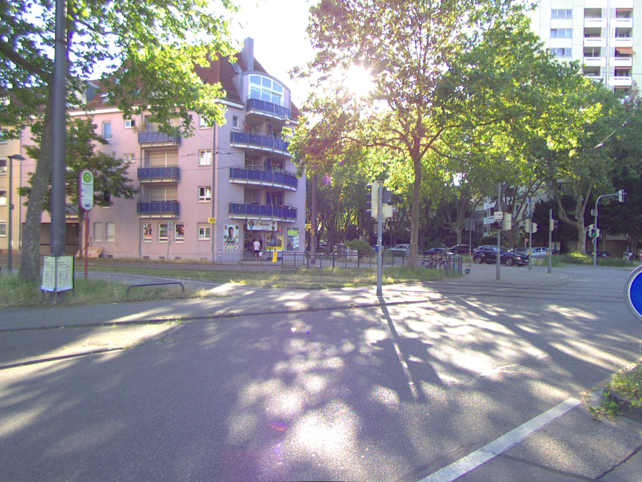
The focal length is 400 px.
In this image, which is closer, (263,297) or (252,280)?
(263,297)

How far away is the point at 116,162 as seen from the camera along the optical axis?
97.9 feet

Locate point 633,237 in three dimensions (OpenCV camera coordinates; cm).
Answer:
(4300, -43, 5450)

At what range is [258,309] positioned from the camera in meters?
9.09

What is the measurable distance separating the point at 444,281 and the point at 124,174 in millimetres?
25822

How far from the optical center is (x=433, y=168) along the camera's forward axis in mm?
22617

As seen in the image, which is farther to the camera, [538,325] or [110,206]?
[110,206]

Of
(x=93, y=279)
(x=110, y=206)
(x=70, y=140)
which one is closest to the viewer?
(x=93, y=279)

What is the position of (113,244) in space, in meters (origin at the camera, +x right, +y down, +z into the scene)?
(-17.46, 0.24, 33.15)

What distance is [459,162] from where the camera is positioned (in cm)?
2175

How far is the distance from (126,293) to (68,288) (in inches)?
55.8

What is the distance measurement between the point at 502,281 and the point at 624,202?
138 ft

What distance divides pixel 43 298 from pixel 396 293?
9.64 metres

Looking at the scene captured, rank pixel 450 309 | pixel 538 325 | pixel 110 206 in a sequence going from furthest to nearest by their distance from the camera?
pixel 110 206, pixel 450 309, pixel 538 325

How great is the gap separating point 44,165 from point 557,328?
14.6 metres

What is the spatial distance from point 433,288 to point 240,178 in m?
21.5

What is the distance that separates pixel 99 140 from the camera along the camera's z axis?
33036mm

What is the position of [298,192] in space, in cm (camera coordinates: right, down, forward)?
(-205, -426, 3640)

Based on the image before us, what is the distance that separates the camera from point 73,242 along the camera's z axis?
136ft

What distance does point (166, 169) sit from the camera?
102 feet

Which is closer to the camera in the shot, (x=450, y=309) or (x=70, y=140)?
(x=450, y=309)

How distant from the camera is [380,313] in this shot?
891 cm

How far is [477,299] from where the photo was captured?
11.4 m
